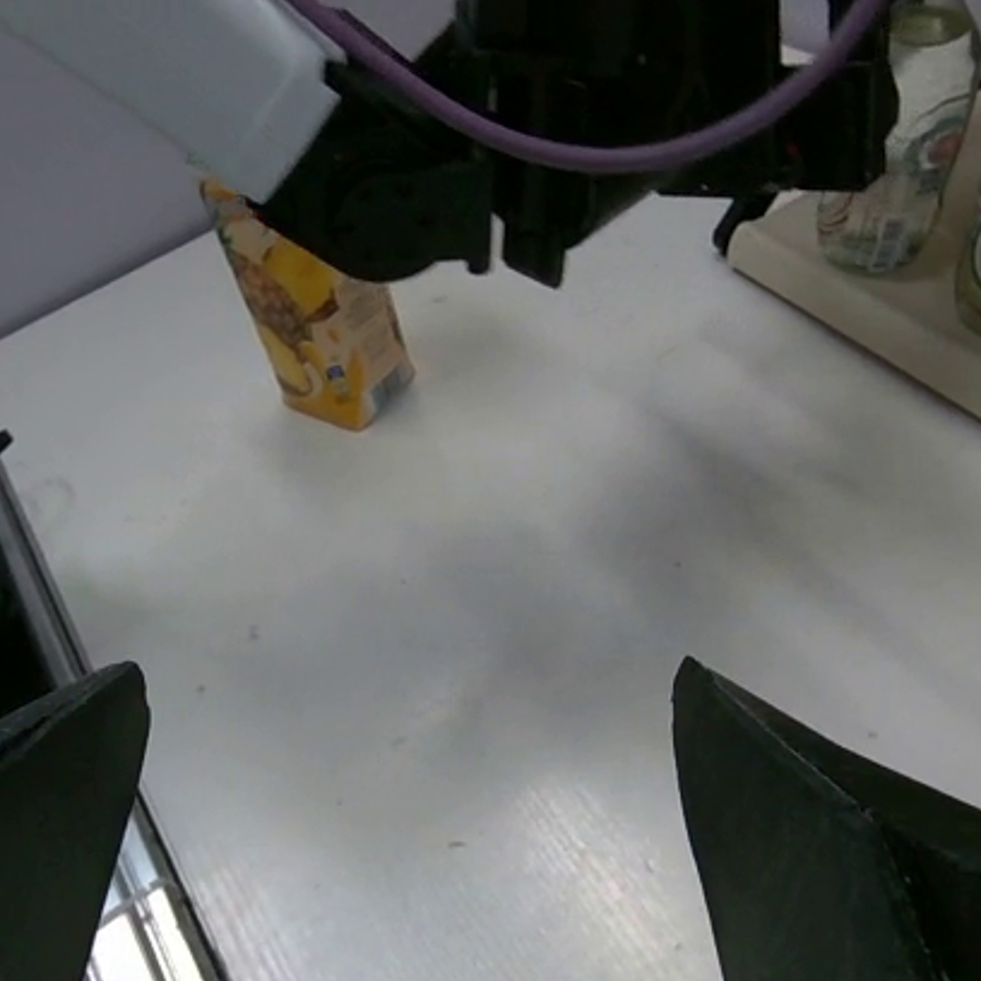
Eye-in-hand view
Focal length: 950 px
Question: How far is the yellow pineapple carton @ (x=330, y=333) beyond where the jaws currently end, along the gripper axis in metres?
Answer: 0.361 meters

Question: By how much, and which way, is the yellow pineapple carton off to the side of the gripper in metres?
Answer: Left 0.058 meters

